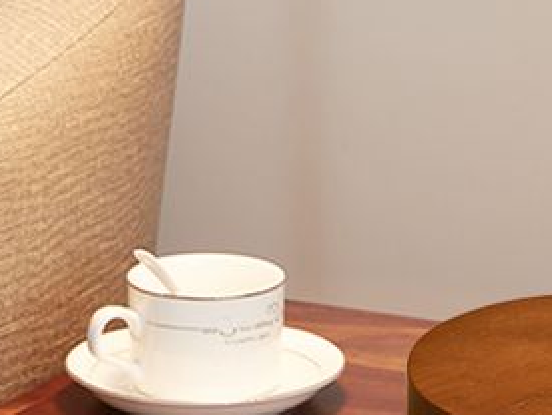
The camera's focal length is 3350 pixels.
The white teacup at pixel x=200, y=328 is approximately 0.1 m in width.
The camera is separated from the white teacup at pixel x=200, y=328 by 1.6 m.
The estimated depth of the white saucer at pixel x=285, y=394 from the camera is 1.6 m.
